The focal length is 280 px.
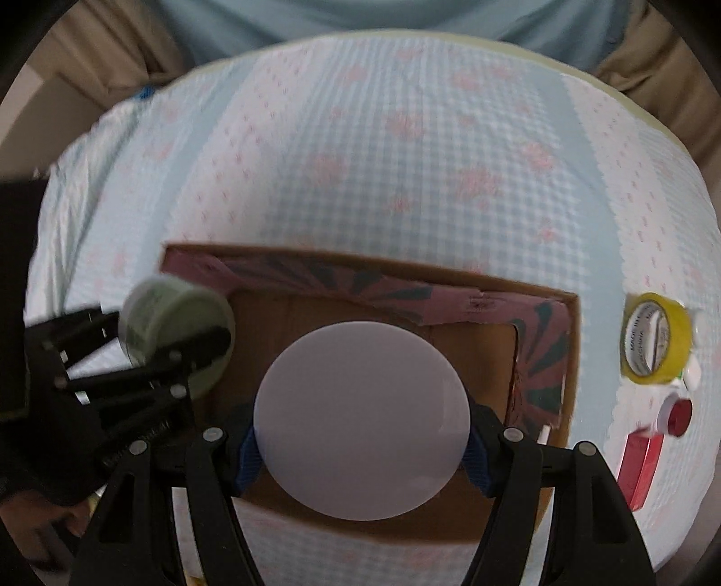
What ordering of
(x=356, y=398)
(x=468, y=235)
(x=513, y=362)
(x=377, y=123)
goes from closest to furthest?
(x=356, y=398) → (x=513, y=362) → (x=468, y=235) → (x=377, y=123)

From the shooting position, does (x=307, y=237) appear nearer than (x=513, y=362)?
No

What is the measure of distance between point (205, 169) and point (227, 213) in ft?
0.312

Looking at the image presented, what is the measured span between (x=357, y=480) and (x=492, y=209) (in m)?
0.233

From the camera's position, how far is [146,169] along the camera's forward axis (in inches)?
12.40

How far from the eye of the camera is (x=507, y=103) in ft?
0.777

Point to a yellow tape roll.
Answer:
(655, 338)

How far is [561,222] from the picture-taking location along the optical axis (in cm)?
20.6

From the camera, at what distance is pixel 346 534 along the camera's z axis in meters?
0.175

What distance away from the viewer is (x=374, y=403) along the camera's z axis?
3.09 inches

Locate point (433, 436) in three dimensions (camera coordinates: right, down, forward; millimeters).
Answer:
(22, 41, 77)

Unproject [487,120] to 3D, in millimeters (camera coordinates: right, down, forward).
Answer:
(141, -205, 236)

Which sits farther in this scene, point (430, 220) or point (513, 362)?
point (430, 220)

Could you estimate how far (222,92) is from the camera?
1.059ft

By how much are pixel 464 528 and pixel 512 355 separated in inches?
5.71

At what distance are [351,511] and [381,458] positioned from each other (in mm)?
23

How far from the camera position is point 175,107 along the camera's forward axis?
1.139 feet

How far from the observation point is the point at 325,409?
7.9 cm
